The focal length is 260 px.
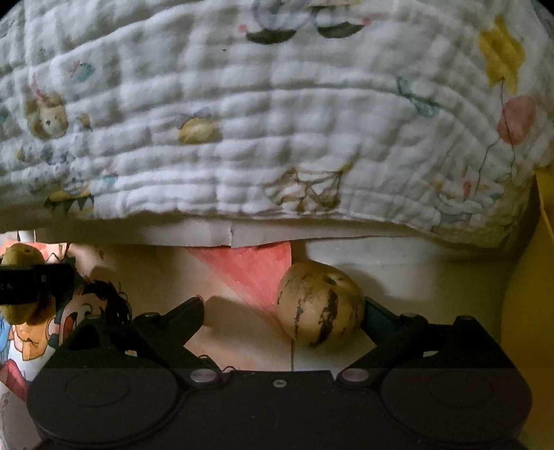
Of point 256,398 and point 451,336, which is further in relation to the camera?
point 451,336

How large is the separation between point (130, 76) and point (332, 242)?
14.8 centimetres

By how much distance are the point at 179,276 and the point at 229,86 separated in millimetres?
130

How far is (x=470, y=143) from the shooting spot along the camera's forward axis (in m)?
0.082

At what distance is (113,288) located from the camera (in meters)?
0.165

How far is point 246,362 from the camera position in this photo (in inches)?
5.44

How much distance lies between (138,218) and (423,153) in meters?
0.146

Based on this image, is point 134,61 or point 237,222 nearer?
point 134,61

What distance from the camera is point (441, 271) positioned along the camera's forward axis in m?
0.167

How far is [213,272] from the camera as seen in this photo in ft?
0.544

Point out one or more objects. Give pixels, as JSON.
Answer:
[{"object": "yellow wall", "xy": [533, 294]}]

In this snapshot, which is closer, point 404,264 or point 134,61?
point 134,61

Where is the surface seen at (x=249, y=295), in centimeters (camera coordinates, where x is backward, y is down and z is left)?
(-16.1, 3.6, 2.0)

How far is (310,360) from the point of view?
0.454 ft

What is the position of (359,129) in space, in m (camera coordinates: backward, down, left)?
(-0.085, -0.039, -0.028)

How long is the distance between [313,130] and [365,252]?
107 mm

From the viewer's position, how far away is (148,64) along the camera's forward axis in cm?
6.6

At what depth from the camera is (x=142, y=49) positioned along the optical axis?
0.062 meters
